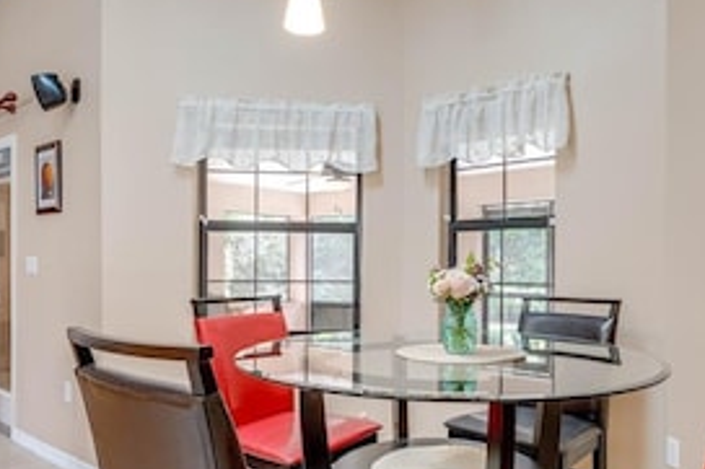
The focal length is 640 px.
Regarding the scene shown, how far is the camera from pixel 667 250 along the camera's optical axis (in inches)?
100

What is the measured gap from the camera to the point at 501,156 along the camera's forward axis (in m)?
3.33

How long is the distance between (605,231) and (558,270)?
1.00 feet

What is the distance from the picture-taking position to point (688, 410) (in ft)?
7.50

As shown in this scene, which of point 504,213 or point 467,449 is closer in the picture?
point 467,449

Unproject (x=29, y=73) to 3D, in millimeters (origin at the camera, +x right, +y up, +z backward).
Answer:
(-1907, 942, -3977)

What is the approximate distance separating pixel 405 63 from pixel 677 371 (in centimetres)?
224

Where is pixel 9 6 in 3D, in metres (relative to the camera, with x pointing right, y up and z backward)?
(-2.14, 1.42, -4.23)

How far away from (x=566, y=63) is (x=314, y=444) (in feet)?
7.16

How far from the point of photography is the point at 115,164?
3.26 meters

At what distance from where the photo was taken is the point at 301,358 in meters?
1.95

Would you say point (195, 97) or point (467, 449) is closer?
point (467, 449)

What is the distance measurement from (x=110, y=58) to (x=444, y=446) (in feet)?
8.11

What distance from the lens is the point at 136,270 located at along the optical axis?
3.28m

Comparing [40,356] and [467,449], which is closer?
[467,449]

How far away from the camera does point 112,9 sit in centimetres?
329

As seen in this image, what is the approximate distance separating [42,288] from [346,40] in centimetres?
223

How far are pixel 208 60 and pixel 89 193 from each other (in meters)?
0.91

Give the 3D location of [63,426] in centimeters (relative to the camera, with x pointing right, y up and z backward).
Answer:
(-156, -106, -351)

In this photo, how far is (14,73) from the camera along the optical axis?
13.6ft

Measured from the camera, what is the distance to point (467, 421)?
2401 mm
